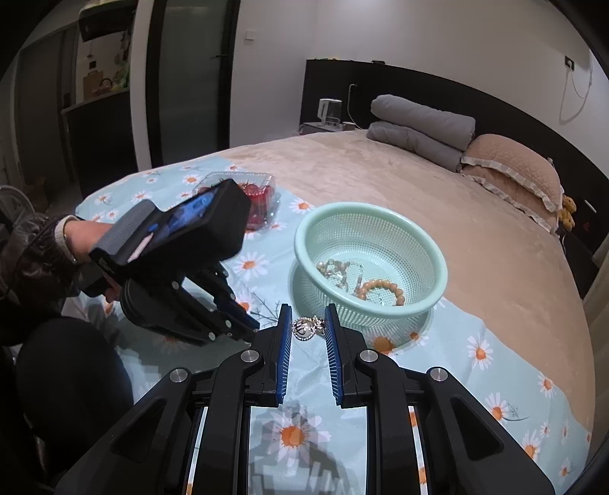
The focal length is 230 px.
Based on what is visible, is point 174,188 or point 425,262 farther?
point 174,188

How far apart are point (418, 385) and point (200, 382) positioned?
0.239ft

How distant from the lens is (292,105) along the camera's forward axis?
6.667 ft

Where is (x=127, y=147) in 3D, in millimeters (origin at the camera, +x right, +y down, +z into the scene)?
(-1266, -748, 1186)

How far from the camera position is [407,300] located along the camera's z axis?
12.48 inches

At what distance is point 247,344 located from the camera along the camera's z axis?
0.249 metres

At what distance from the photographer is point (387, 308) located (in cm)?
21.9

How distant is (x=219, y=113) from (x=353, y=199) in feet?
5.416

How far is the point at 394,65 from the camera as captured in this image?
1.318 m

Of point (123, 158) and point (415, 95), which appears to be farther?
point (415, 95)

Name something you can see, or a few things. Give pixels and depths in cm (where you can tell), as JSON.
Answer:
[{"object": "silver cage pendant", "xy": [305, 328], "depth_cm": 12.3}, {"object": "pillow", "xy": [514, 168]}, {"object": "mint-green mesh basket", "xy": [438, 267]}, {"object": "orange bead bracelet", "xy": [381, 291]}]

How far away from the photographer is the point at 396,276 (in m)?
0.359

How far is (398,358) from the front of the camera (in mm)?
249

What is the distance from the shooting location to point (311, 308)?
30.0 cm

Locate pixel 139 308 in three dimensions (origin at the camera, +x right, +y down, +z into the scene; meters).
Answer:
(-0.110, 0.038, 0.124)

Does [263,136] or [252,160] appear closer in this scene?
[252,160]

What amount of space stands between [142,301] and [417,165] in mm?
1134

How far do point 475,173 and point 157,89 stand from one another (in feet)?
6.935
